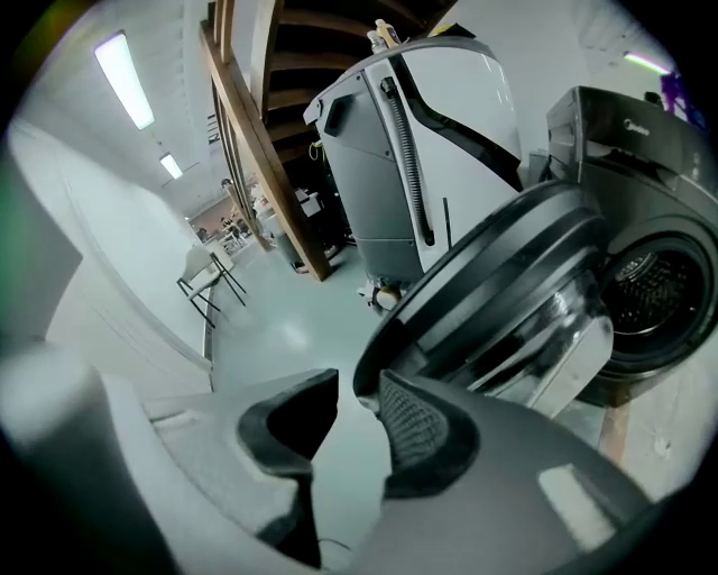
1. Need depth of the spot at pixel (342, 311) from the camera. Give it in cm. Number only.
110.0
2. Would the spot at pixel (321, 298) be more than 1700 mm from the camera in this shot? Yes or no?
no
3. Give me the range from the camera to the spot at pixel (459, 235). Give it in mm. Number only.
475
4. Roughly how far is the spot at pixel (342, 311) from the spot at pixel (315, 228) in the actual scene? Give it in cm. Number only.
84.4
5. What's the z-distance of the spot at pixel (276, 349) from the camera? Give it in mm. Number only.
1056
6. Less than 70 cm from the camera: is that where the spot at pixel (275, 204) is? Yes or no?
no
